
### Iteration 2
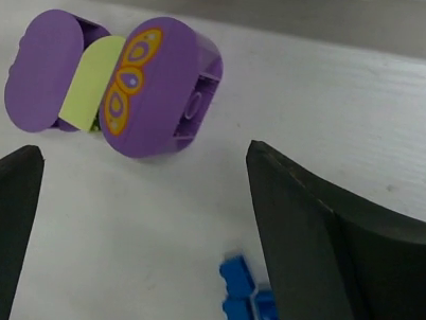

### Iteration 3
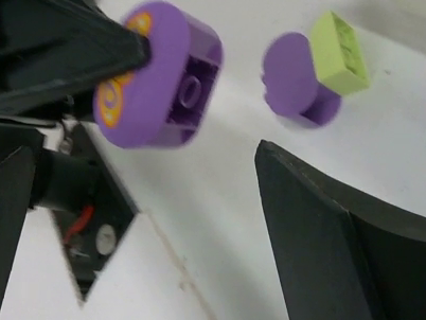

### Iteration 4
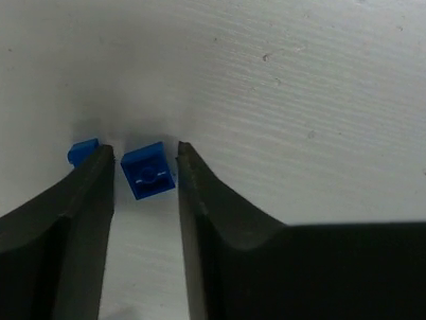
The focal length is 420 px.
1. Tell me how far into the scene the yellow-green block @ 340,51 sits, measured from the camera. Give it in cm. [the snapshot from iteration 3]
25.7cm
